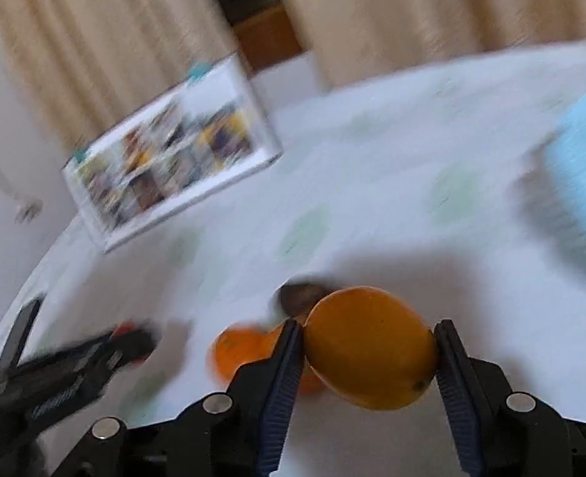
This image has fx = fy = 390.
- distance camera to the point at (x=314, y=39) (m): 0.627
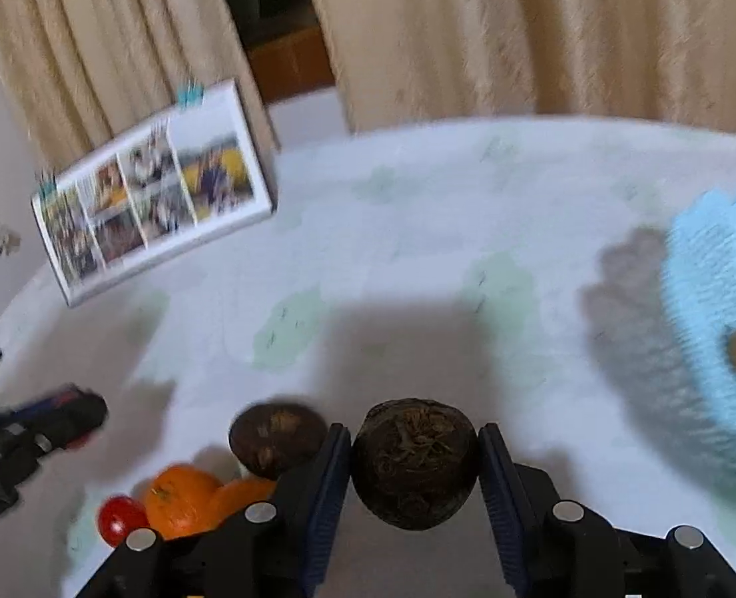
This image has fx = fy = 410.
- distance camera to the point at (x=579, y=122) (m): 0.357
